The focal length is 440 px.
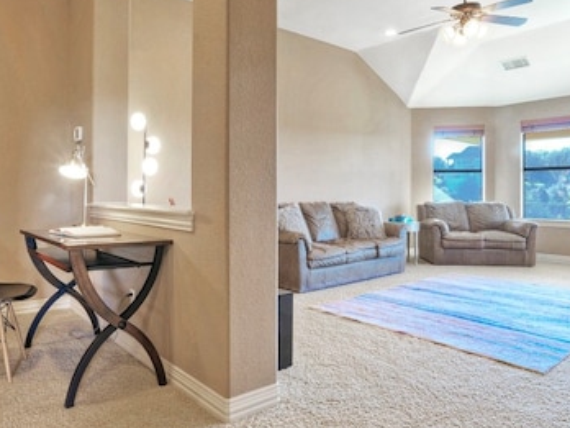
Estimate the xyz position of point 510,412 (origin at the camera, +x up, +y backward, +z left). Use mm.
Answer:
(-919, -2198, -1035)

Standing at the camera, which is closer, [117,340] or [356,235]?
[117,340]

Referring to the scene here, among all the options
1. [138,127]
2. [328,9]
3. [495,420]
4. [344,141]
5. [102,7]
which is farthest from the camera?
[344,141]

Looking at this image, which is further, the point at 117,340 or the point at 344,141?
the point at 344,141

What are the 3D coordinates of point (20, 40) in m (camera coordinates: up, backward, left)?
(1.41, -3.35, 2.16)

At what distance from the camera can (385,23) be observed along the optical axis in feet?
18.1

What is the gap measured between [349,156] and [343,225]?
1209 mm

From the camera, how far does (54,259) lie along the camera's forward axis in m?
2.24

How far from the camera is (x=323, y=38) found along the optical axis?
5969 millimetres

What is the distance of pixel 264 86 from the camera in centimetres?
203

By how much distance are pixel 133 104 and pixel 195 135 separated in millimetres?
2390

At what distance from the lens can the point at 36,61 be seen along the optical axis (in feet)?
11.3

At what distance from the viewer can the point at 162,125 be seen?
4386 mm

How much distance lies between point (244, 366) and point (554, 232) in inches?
259

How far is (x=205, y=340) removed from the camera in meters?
2.08

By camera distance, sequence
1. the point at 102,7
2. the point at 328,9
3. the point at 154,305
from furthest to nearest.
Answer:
the point at 328,9, the point at 102,7, the point at 154,305

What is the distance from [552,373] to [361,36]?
4.66 metres

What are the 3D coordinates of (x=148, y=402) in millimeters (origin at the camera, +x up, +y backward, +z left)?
(-895, -2089, 661)

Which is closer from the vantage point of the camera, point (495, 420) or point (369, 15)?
point (495, 420)

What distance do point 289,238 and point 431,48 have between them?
344 cm

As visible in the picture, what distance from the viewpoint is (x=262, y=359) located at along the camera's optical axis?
2.09m

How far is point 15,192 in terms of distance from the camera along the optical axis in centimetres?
339

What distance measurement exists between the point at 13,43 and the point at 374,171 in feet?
16.7
